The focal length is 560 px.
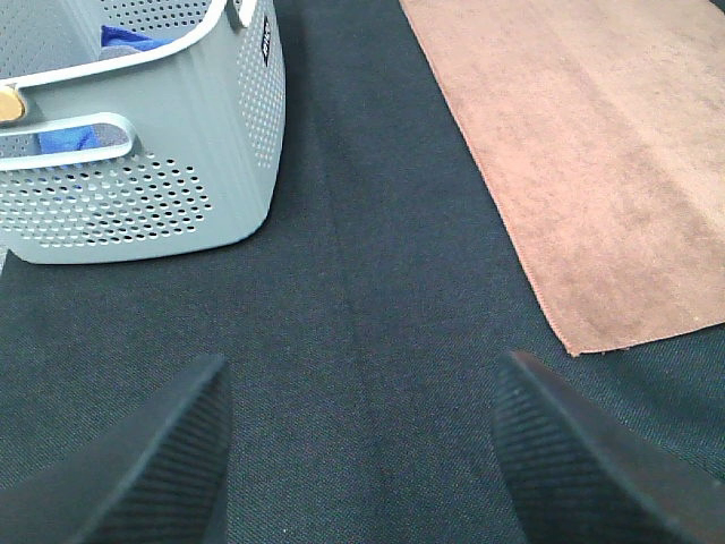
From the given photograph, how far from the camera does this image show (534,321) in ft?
1.28

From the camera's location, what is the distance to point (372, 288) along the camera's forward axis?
416mm

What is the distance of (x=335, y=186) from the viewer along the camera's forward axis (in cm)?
48.9

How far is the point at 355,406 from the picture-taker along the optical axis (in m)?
0.36

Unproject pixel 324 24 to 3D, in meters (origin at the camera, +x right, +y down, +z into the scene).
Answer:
(-0.043, -0.266, 0.671)

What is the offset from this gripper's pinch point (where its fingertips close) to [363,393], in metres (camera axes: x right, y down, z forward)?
(0.002, 0.064, 0.243)

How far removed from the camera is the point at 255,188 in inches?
16.68

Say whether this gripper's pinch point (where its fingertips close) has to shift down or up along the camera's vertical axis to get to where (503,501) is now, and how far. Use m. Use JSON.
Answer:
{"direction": "down", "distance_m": 0.110}

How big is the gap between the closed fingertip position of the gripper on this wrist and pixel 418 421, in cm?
24.4

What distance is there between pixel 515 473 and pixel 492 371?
0.27m

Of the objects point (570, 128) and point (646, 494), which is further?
point (570, 128)

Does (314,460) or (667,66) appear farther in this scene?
(667,66)

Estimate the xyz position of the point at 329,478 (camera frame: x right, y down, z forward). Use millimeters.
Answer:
(-19, 137, 332)

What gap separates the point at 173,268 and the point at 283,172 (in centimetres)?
12.8

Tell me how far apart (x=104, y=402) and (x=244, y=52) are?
25.8 cm

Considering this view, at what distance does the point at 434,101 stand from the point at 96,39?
1.195 feet

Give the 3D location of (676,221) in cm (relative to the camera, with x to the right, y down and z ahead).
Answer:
(25.0, -2.0, 44.5)

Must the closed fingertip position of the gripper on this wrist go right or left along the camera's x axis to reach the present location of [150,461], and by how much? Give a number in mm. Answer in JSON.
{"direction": "left", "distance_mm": 30}

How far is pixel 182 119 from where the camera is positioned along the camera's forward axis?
0.34 meters

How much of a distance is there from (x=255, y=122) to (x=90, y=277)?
0.18 meters

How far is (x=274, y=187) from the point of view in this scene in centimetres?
49.2

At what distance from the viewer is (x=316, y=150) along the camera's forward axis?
1.713ft

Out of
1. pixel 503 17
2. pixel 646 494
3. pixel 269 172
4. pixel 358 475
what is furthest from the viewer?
pixel 503 17

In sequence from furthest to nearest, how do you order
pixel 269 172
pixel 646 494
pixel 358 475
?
pixel 269 172, pixel 358 475, pixel 646 494

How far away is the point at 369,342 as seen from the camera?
387mm

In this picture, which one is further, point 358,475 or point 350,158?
point 350,158

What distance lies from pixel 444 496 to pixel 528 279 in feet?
0.56
